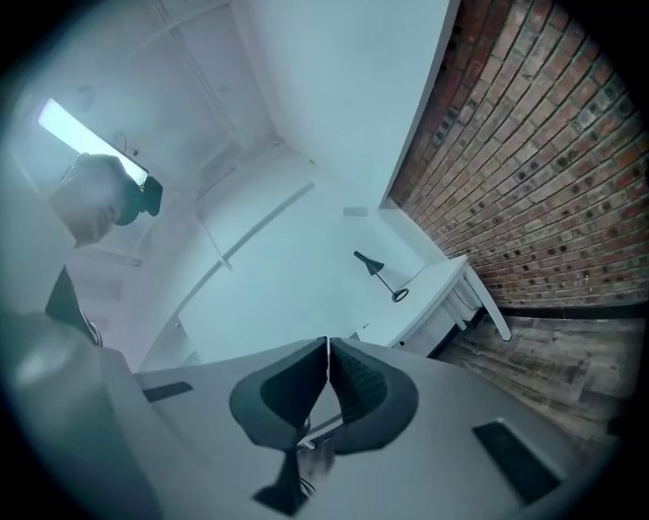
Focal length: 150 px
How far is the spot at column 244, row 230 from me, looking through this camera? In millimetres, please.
approx. 1347 mm
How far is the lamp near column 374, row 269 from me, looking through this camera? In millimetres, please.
approx. 1059 mm
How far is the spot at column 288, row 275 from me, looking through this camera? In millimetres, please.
approx. 1292 mm
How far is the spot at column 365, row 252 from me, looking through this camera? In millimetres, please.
approx. 1289 mm
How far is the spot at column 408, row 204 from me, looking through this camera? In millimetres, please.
approx. 1062 mm
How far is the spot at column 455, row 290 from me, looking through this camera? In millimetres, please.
approx. 988 mm
